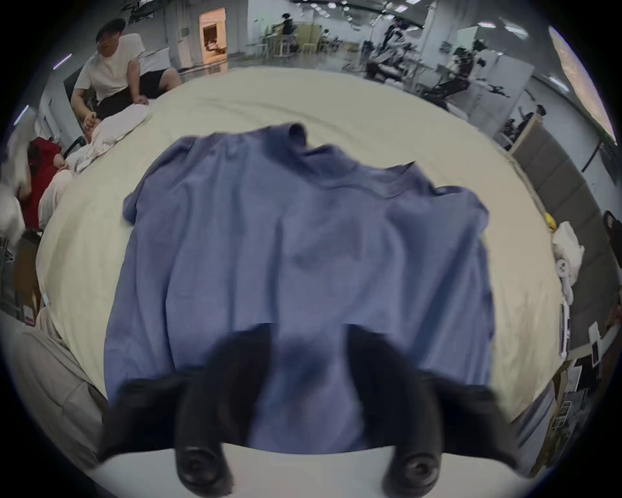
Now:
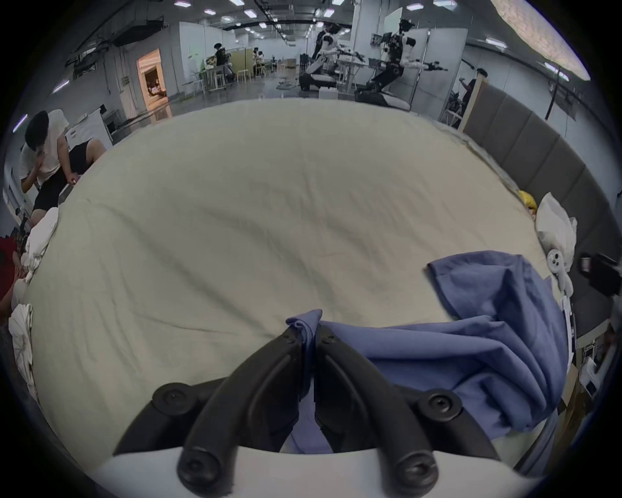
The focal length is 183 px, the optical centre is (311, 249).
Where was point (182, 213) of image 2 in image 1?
[364, 129]
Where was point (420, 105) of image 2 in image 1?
[478, 120]
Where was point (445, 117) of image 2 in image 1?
[498, 138]
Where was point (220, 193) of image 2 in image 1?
[387, 129]
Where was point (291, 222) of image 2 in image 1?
[435, 161]
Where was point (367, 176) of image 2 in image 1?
[461, 156]
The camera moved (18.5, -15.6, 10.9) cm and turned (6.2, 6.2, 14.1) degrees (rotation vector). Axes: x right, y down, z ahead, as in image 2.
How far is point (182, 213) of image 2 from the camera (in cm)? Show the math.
In image 1: (364, 129)
Lens distortion: too large to triangulate
Depth by eye ≈ 20.4 cm
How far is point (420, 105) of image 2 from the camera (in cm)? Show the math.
In image 1: (478, 120)
Lens distortion: too large to triangulate
Depth by eye ≈ 190.4 cm
